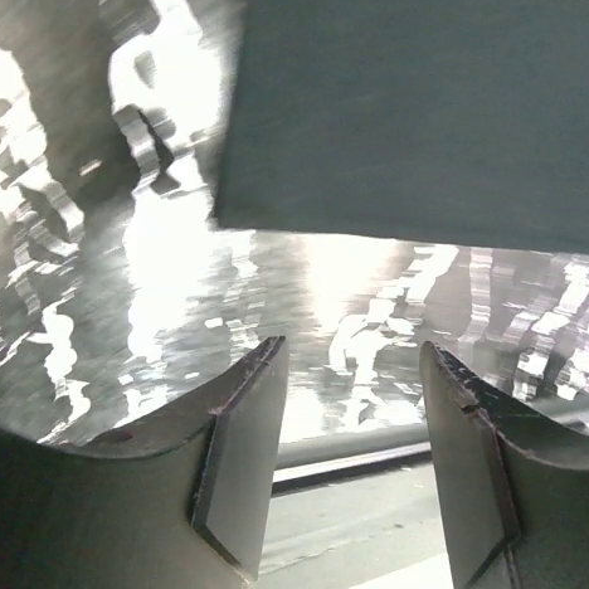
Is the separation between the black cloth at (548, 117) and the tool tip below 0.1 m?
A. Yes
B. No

B.

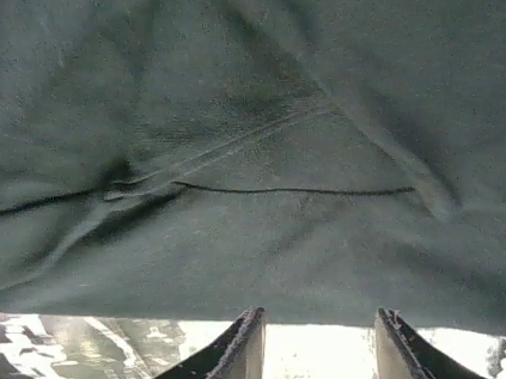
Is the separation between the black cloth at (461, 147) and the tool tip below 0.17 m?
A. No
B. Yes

B.

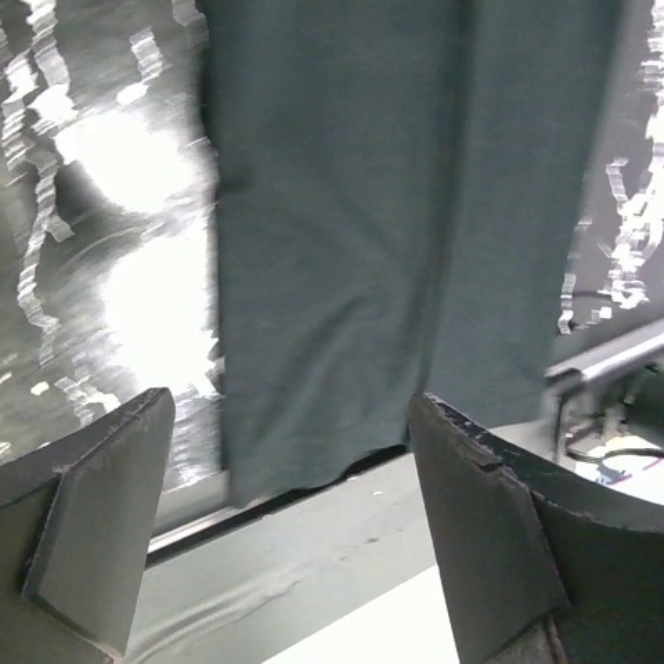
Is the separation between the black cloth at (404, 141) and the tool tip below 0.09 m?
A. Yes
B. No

B.

